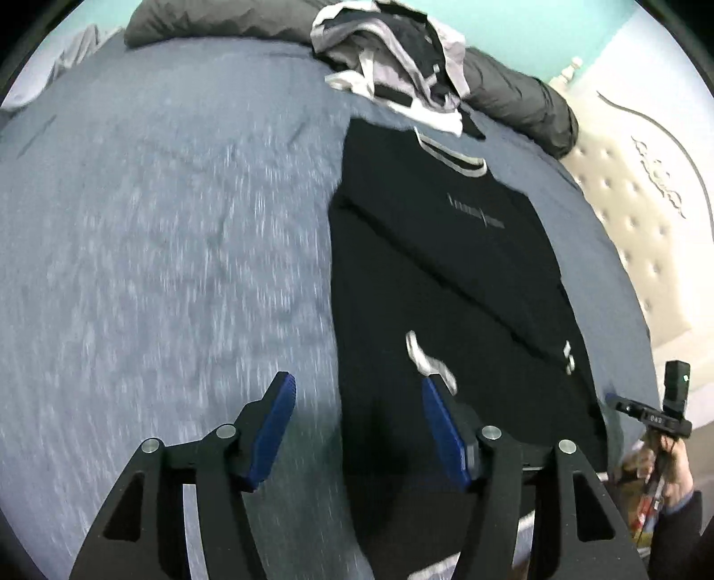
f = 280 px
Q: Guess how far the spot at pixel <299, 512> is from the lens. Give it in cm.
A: 15 centimeters.
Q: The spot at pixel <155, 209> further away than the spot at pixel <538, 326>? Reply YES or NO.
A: NO.
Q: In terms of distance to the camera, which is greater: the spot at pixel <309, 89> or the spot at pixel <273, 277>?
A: The spot at pixel <309, 89>.
